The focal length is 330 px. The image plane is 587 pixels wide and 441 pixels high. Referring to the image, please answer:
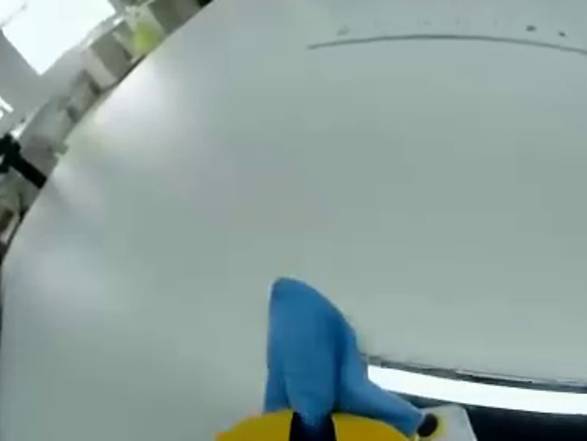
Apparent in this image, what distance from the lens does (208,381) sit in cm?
15.6

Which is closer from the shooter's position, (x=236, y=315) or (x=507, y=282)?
(x=507, y=282)

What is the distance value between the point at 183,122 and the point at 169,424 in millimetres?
290

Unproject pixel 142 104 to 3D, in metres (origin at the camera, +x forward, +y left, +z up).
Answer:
(0.435, 0.220, 0.176)

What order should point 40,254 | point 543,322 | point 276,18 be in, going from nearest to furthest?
point 543,322 → point 40,254 → point 276,18

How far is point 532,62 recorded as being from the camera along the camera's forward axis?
0.676 feet

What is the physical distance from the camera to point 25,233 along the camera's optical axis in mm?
395

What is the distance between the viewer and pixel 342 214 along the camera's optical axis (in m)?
0.185

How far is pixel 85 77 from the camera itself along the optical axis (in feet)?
11.908

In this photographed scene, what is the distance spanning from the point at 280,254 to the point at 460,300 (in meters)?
0.099

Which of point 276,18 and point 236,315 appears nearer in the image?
point 236,315

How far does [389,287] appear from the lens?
0.151 meters

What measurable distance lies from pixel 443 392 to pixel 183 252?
179 millimetres

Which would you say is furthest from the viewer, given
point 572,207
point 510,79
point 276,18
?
point 276,18

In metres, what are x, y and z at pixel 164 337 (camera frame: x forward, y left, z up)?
(0.182, 0.079, -0.070)

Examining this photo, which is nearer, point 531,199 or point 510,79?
point 531,199

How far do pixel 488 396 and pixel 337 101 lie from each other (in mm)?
225

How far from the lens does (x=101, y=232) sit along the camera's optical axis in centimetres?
27.9

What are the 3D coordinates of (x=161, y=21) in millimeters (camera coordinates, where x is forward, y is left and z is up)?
(2906, 1396, 2185)

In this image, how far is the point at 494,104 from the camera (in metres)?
0.192

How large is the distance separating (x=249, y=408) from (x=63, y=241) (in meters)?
0.302

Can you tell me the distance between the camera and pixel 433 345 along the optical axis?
127mm

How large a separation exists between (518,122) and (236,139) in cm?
21.5
